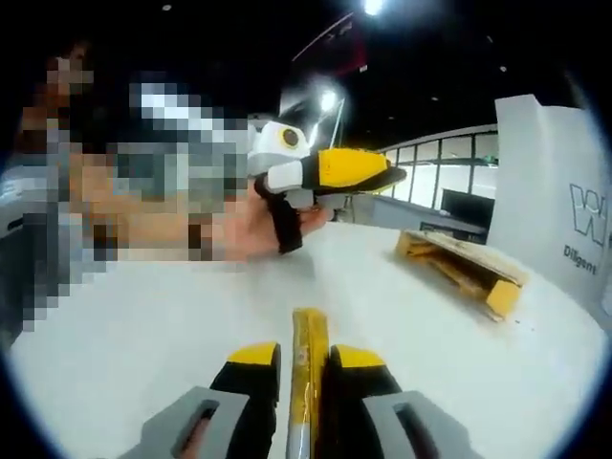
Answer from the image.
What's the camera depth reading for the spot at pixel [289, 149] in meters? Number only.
0.201

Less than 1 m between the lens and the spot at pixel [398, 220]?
No

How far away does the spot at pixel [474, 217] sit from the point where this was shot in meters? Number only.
2.088

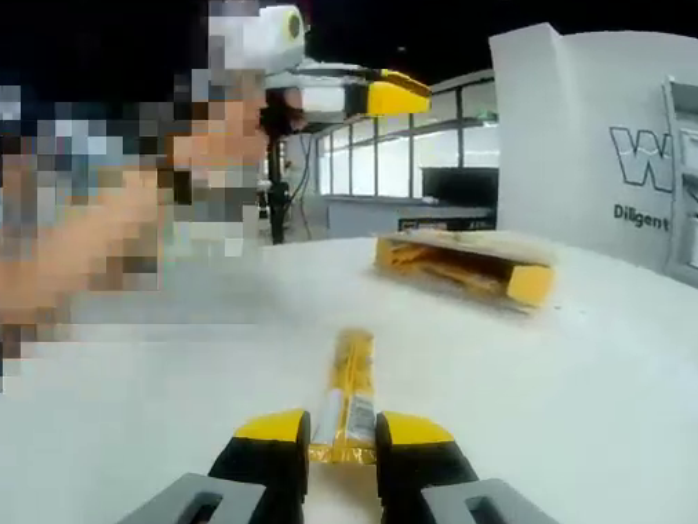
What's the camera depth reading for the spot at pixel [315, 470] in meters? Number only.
0.103

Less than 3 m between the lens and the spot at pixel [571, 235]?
Yes

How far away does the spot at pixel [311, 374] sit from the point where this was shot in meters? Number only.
0.178

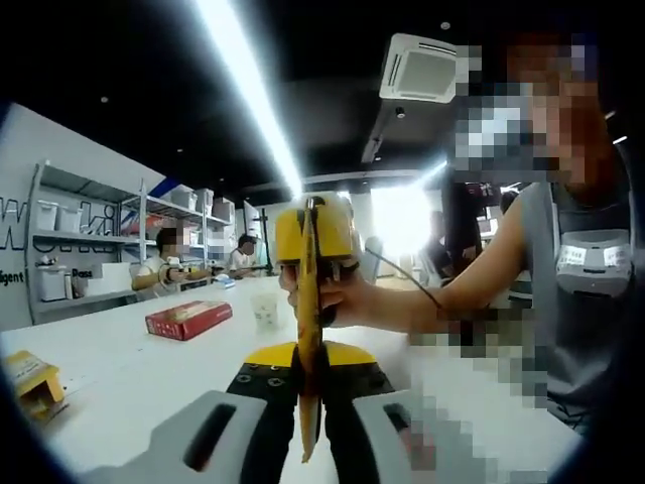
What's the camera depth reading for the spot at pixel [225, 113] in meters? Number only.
2.105

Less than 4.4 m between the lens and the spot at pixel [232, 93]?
Yes

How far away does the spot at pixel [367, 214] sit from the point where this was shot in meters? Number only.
5.173

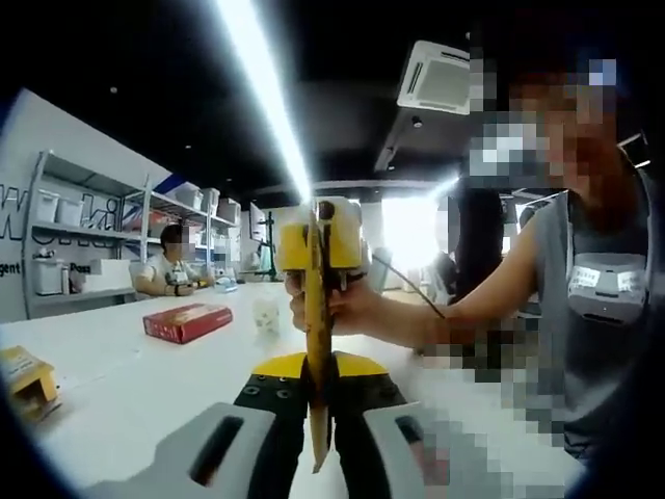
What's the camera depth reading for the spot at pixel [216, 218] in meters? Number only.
3.476

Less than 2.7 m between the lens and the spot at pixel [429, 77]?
Yes

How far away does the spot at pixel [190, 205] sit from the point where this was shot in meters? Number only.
2.910

